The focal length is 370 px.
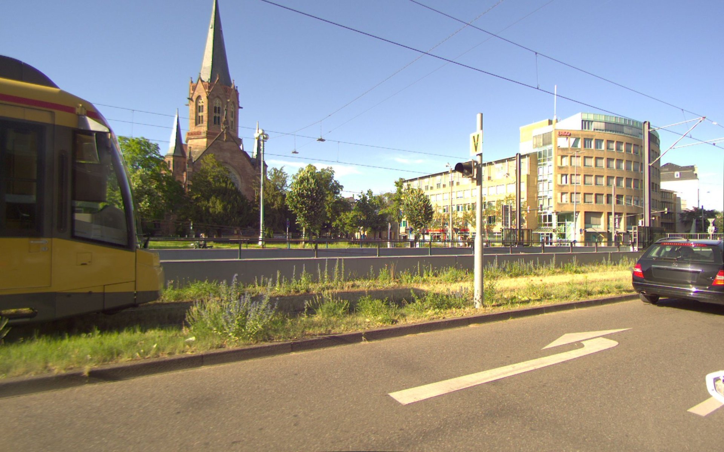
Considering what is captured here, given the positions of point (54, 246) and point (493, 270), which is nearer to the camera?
point (54, 246)

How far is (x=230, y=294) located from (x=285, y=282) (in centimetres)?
132

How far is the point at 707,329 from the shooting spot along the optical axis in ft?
19.7

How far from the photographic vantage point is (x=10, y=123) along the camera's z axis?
436 cm

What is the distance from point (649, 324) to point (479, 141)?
4.07 metres

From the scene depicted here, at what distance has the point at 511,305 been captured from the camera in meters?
7.03

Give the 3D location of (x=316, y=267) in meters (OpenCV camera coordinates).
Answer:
(-1.21, 0.94, 9.40)

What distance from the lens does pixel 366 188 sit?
7693cm

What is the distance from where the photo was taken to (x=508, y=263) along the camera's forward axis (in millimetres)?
13494

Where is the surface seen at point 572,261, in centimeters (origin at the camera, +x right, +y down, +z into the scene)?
(816, 124, 1460)

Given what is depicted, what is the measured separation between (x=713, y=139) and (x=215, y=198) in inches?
2414

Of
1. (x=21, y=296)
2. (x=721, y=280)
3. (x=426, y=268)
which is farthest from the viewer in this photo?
(x=426, y=268)

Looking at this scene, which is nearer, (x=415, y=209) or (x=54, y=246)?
(x=54, y=246)

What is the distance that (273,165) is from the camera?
237 feet

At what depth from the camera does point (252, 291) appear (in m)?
7.89

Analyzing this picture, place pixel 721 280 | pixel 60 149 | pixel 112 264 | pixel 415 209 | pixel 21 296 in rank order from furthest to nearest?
1. pixel 415 209
2. pixel 721 280
3. pixel 112 264
4. pixel 60 149
5. pixel 21 296

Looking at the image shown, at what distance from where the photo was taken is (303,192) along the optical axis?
34938 mm

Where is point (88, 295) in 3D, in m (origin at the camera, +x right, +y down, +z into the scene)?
(-3.59, 0.83, 4.82)

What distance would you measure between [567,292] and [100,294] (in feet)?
28.3

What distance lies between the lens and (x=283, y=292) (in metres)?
8.04

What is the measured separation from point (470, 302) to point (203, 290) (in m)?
5.43

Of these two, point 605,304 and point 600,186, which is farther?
point 600,186

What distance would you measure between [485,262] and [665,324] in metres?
6.27
